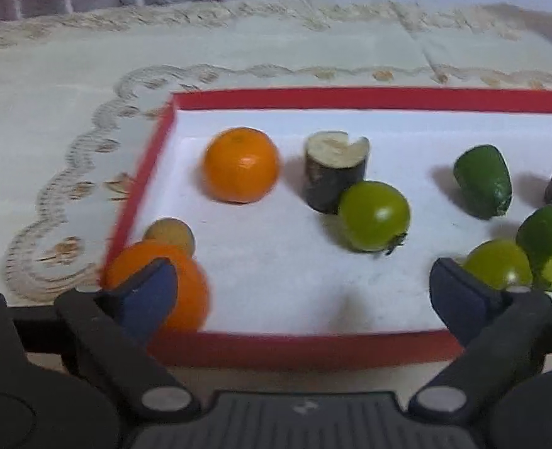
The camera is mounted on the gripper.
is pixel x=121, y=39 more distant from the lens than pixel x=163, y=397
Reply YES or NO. YES.
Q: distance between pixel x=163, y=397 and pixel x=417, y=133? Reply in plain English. The distance of pixel x=163, y=397 from pixel x=417, y=133 is about 28.5 centimetres.
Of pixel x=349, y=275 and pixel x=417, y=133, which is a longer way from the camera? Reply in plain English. Checking pixel x=349, y=275 against pixel x=417, y=133, the farther from the camera turns out to be pixel x=417, y=133.
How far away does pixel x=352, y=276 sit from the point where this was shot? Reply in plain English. Pixel x=352, y=276 appears at a camera distance of 22.5 centimetres.
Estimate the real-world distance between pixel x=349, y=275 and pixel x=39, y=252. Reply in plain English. The actual distance between pixel x=349, y=275 and pixel x=39, y=252 is close to 16.9 centimetres.
